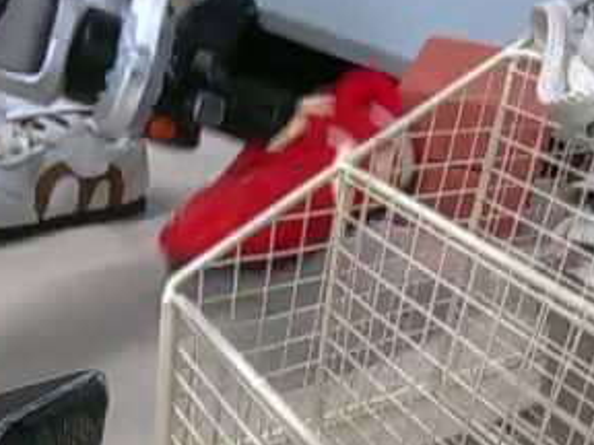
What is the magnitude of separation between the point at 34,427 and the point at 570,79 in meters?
0.217

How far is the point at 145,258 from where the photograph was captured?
476 mm

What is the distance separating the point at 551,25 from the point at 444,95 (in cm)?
4.0

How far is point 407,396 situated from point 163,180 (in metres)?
0.296

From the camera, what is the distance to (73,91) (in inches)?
15.60

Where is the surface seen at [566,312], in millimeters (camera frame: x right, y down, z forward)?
(72, 24, 211)

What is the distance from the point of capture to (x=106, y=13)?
392 mm

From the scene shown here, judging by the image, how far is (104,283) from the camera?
17.48 inches

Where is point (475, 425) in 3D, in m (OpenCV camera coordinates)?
(0.077, 0.088, 0.340)

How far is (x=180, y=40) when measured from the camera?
396 mm

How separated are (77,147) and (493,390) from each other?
0.944ft

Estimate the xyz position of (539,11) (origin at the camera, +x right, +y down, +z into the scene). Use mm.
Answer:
(81, -70, 274)

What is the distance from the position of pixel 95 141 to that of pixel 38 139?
0.033 meters

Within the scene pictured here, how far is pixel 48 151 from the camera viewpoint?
0.491 metres

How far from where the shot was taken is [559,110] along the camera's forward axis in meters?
0.257

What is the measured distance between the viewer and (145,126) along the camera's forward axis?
406 mm

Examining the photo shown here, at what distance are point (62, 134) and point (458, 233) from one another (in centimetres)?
33.7

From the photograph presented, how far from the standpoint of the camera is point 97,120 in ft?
1.293
